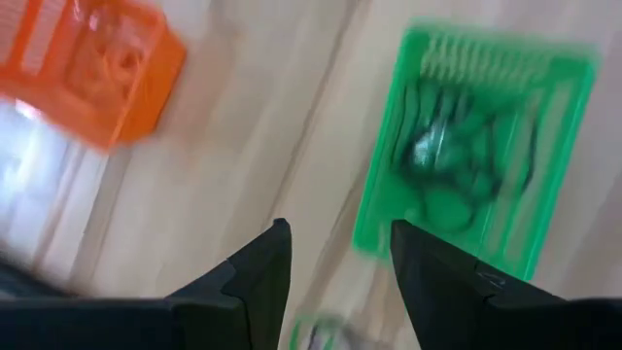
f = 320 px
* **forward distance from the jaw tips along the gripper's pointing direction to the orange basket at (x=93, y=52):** 8.3 inches.
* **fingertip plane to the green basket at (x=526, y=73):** 4.8 inches.
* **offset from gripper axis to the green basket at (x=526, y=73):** 5.1 inches to the right / 2.0 inches up.
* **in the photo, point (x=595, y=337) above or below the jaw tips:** Below.
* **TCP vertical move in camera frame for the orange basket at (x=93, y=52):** Up.
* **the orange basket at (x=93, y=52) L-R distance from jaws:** 8.4 inches to the left.
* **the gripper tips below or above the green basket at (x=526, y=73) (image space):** Below.
